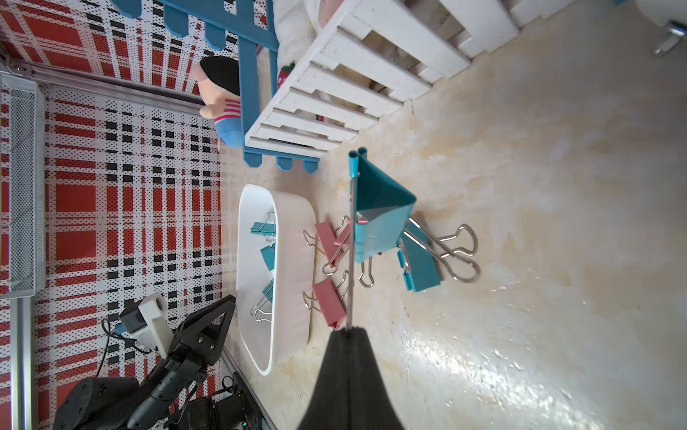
Query: Judging by depth only, is the surface at <79, 17> nearer to the viewer than the surface at <94, 206>? True or false?
Result: true
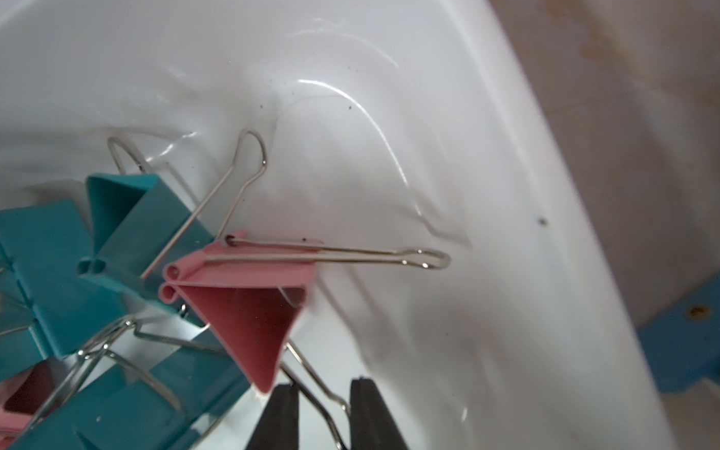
Query: Judging by depth only, is the surface at <209, 390> nearer to the viewer than the surface at <711, 186>? True or false?
Result: true
